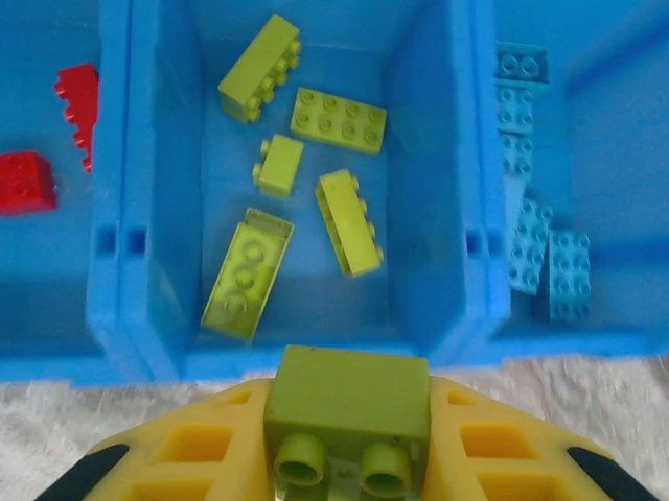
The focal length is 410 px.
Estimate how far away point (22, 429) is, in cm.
24.3
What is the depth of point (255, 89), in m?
0.254
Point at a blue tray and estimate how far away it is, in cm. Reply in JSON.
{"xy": [139, 342], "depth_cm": 16.8}
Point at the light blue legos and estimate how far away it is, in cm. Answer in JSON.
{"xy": [533, 245], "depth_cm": 28.9}
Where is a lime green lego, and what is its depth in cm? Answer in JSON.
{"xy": [347, 391], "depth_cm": 7.8}
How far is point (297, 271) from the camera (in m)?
0.277
